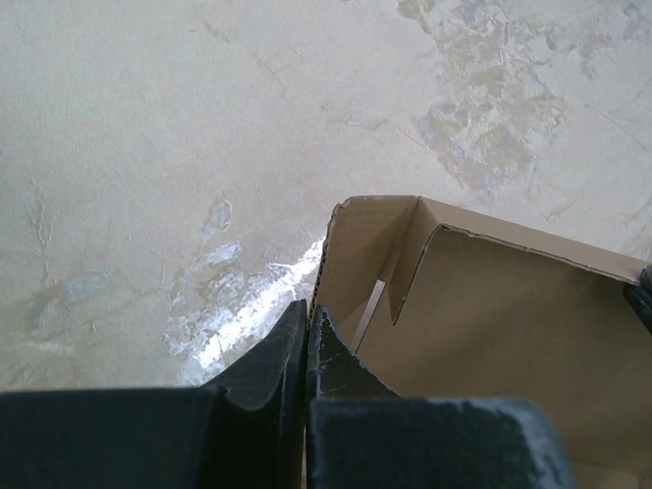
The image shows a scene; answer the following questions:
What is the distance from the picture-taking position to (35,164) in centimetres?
22.1

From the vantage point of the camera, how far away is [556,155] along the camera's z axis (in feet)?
1.02

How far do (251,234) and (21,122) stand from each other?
0.15 metres

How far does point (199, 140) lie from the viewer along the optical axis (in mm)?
248

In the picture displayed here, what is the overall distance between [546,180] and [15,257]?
34.7 cm

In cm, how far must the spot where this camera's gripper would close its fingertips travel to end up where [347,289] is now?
2.0

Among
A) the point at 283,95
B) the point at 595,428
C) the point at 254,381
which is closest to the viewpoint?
the point at 254,381

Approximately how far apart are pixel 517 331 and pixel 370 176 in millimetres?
137

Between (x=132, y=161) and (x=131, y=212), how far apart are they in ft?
0.11

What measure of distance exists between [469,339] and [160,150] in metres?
0.20

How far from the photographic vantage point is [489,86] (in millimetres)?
320

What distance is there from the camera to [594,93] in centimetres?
34.7

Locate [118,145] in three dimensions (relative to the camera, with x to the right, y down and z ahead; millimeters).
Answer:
(-128, -61, 235)

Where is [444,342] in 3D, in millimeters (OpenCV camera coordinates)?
(51, 43, 181)

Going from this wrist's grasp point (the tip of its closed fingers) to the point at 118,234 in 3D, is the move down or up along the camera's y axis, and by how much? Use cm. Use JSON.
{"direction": "up", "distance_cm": 3.2}

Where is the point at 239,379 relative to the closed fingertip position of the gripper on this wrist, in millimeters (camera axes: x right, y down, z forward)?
(-11, 2, -68)

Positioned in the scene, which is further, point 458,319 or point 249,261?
point 249,261

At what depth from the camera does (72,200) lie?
219mm

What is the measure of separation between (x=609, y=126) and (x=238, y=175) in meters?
0.32

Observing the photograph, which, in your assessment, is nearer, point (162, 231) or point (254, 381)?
point (254, 381)

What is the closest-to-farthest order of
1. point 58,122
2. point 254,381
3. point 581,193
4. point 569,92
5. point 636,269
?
point 254,381 < point 636,269 < point 58,122 < point 581,193 < point 569,92

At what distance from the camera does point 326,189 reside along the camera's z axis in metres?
0.26

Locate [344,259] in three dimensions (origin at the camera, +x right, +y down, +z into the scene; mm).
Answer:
(5, 4, 148)

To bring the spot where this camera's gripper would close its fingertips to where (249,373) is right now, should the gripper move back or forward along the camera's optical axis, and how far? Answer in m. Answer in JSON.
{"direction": "back", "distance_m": 0.065}

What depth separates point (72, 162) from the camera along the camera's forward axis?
0.23 meters

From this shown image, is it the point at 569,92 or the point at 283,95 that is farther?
the point at 569,92

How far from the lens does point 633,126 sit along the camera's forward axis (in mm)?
344
